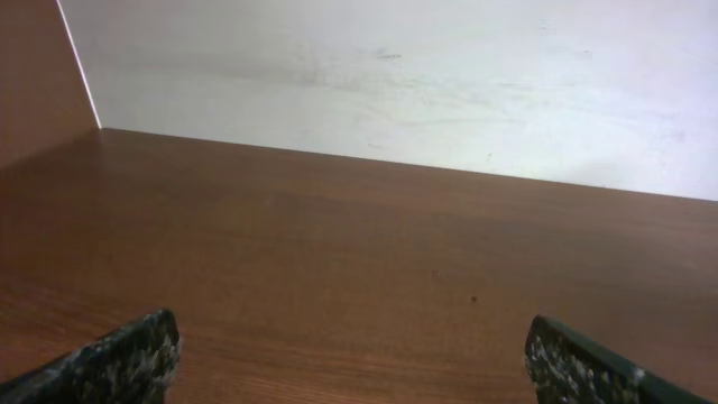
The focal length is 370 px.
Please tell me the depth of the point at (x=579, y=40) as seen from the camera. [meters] It's roughly 0.504 m from the lens.
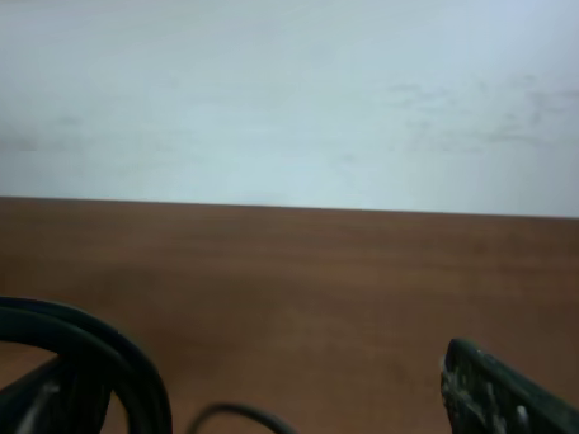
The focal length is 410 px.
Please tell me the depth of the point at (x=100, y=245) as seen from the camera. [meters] It's roughly 0.682 m from the lens.
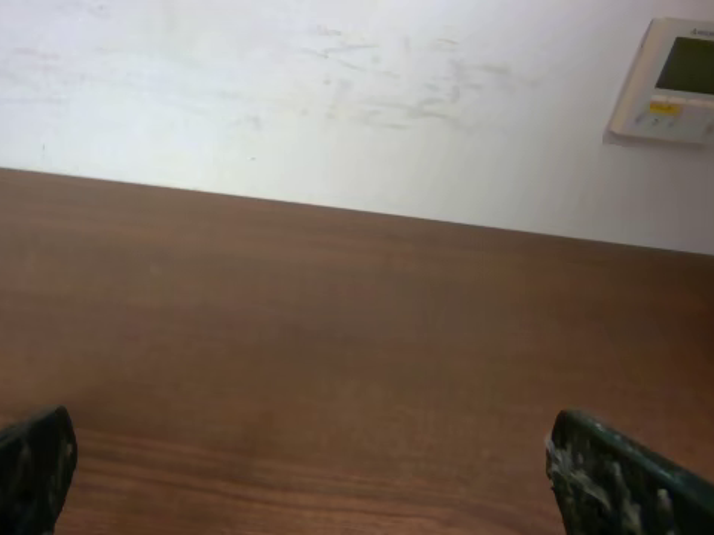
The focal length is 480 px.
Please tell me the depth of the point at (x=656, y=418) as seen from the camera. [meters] It's roughly 0.378 m from the lens.
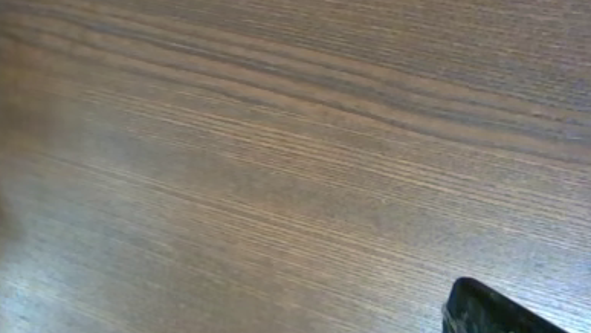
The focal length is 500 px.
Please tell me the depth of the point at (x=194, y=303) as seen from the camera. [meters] It's roughly 0.317 m from the lens.
